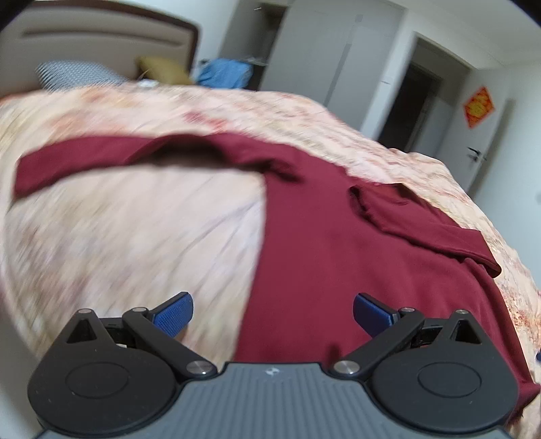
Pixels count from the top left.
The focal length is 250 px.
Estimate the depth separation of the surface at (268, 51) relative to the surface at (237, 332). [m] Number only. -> 2.77
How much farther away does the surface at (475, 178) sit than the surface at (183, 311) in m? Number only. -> 1.96
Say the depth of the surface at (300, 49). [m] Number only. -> 2.33
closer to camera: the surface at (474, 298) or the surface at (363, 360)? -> surface at (363, 360)
